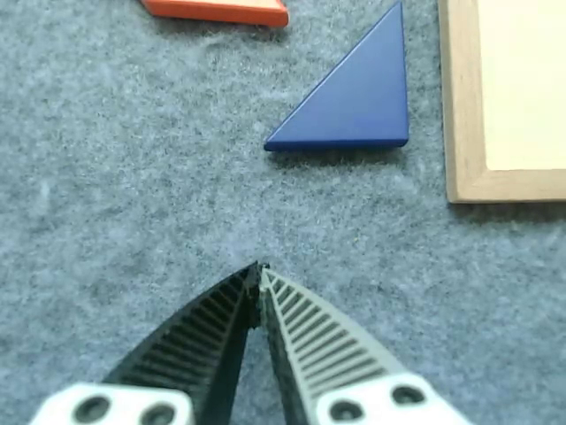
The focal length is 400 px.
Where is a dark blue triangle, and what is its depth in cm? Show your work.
Location: (354, 98)
Edges: (330, 72), (404, 143)
Size in pixels = sqrt((404 - 330)**2 + (143 - 72)**2) = 103 px
Actual size ~ 3.3 cm
Depth = focal length * actual size / size in pixels = 400 * 3.3 / 103 = 12.8 cm
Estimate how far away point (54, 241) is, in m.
0.140
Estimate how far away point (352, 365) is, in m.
0.085
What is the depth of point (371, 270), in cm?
13.3
